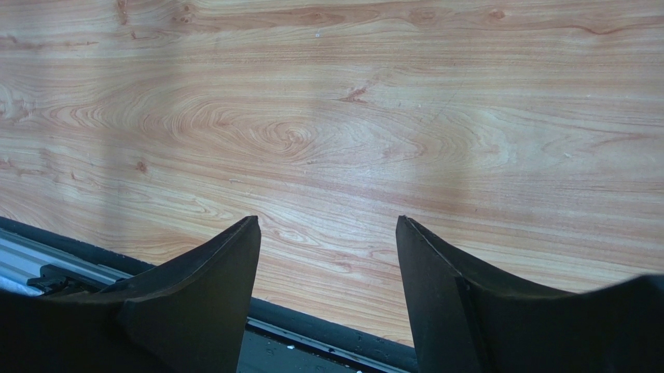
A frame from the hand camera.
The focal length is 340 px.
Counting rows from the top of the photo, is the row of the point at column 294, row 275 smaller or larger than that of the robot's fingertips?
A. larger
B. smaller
A
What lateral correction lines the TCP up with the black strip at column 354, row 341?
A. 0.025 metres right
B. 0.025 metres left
A
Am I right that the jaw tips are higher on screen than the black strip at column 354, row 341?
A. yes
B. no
A
